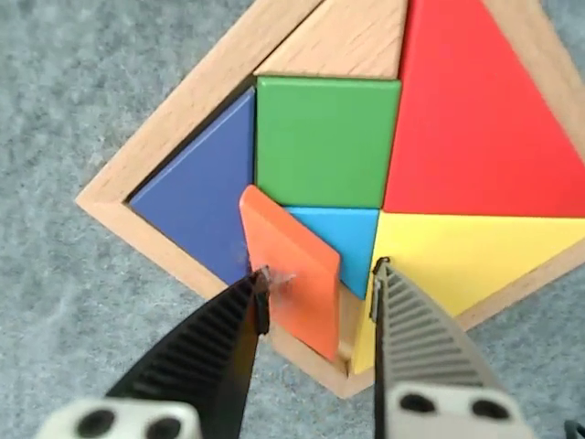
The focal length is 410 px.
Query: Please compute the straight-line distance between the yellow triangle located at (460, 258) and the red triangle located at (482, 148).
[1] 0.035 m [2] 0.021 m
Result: [1]
